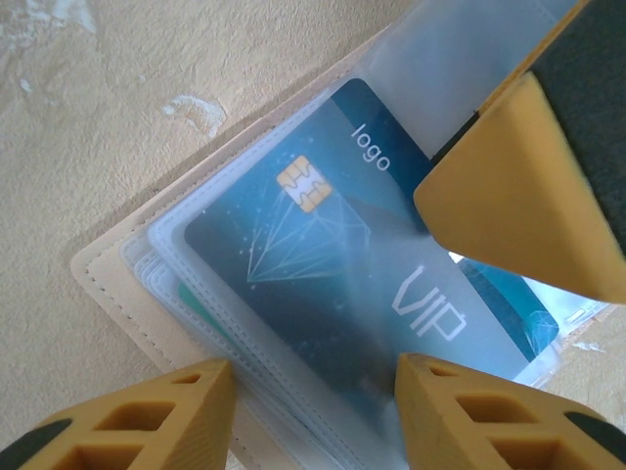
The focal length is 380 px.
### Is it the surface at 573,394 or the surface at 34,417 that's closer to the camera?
surface at 34,417

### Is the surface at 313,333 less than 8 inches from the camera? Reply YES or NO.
YES

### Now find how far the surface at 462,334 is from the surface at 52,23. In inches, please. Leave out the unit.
5.0

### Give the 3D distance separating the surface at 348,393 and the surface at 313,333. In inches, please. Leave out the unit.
0.7

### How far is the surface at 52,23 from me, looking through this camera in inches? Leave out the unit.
3.6

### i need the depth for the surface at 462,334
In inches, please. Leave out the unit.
3.9

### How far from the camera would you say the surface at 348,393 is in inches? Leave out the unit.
3.8

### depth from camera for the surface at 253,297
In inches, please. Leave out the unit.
3.6

